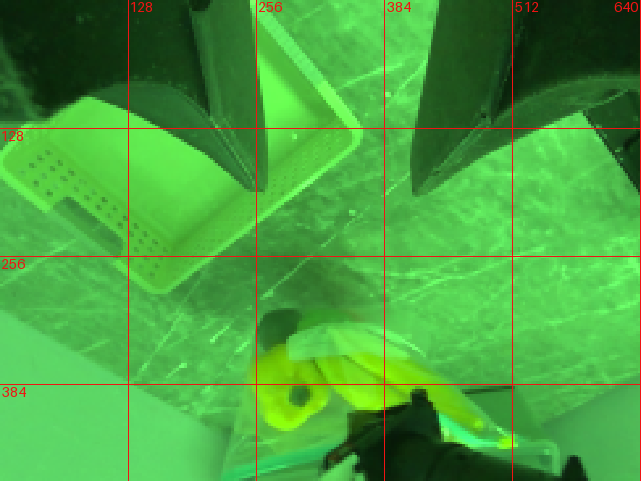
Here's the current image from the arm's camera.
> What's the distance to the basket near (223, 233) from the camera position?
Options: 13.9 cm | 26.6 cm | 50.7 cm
50.7 cm
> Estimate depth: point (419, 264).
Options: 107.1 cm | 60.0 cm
60.0 cm
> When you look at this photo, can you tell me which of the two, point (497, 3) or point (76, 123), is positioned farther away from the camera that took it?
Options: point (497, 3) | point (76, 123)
point (76, 123)
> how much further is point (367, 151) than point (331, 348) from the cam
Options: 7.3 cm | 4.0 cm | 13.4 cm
7.3 cm
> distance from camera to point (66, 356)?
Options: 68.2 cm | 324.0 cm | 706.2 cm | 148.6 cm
68.2 cm
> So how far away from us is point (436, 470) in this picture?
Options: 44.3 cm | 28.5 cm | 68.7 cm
28.5 cm
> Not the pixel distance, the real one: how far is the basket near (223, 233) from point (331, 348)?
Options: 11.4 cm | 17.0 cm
17.0 cm
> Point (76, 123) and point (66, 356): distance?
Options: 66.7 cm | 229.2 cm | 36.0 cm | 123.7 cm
36.0 cm
